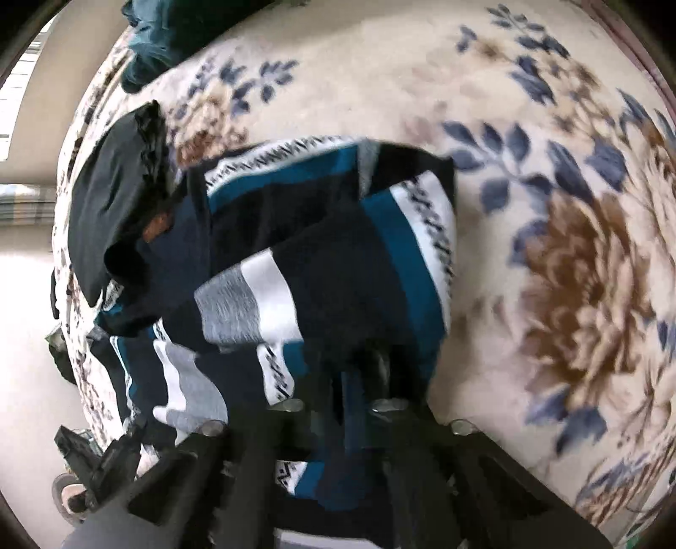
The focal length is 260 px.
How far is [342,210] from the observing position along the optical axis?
0.145 meters

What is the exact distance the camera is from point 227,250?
0.634 feet

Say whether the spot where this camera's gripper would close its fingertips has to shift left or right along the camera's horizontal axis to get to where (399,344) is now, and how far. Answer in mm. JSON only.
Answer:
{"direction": "right", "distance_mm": 30}

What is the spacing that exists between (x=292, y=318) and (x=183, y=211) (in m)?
0.159

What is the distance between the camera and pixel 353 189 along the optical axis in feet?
0.510

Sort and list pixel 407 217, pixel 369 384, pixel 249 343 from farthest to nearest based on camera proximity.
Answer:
1. pixel 249 343
2. pixel 407 217
3. pixel 369 384

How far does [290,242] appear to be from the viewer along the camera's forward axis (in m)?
0.163

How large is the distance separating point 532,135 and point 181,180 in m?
0.314

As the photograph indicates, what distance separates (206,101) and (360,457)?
1.093 ft

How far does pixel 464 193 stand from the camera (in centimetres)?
14.7

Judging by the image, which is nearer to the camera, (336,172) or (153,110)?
(336,172)

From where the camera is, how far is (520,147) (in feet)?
0.418

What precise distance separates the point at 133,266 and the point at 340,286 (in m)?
0.273

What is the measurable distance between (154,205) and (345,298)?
0.247 metres

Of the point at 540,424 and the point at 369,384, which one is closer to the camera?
the point at 369,384

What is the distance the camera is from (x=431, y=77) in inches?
5.54

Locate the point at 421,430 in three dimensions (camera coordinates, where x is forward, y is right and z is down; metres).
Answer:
(0.067, 0.025, 0.042)

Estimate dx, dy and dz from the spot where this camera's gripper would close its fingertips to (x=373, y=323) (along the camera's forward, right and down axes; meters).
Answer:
(0.009, 0.017, -0.018)

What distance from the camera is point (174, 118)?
0.763ft

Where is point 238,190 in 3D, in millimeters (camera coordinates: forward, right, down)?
(181, -75, -75)

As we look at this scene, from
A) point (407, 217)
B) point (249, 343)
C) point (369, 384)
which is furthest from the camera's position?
point (249, 343)

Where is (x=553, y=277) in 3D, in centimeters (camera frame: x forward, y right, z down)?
(12.9, 14.0, -0.8)

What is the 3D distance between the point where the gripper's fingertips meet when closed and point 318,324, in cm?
3.4

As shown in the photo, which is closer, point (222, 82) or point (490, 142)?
point (490, 142)

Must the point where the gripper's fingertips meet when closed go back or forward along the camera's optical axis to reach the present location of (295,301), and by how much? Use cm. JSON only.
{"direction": "forward", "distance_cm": 3.5}

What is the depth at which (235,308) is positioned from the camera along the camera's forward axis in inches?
7.50

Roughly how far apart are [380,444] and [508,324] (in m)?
0.126
